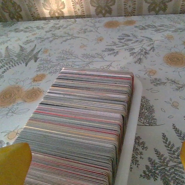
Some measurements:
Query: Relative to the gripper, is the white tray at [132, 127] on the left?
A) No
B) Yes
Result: A
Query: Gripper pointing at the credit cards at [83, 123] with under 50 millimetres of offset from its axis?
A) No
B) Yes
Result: B
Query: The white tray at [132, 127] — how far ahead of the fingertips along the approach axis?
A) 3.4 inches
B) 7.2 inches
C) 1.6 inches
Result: C
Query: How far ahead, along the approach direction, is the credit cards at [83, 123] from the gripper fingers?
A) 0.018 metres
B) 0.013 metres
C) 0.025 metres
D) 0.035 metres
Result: D
